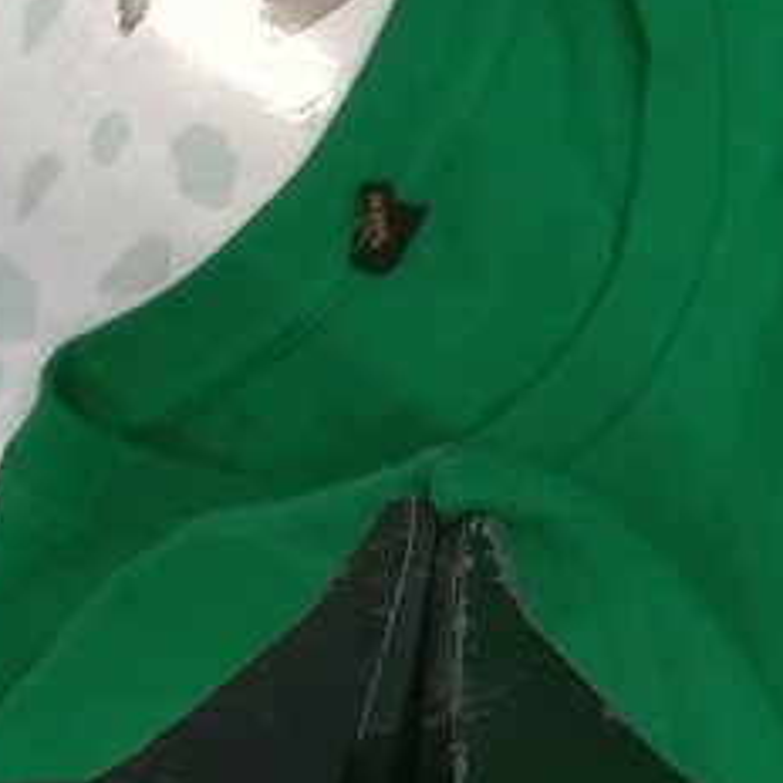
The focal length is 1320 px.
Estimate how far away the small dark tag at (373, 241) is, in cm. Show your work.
Real size ~ 1.7 cm
Endpoints: (360, 268), (396, 196)
Size in the image = sqrt((396 - 360)**2 + (268 - 196)**2) = 80 px
Distance from the camera = focal length * real size / size in the image = 1320 * 1.7 / 80 = 28.1 cm
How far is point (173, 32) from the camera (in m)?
0.276
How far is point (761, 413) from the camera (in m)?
0.287
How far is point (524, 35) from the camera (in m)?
0.280
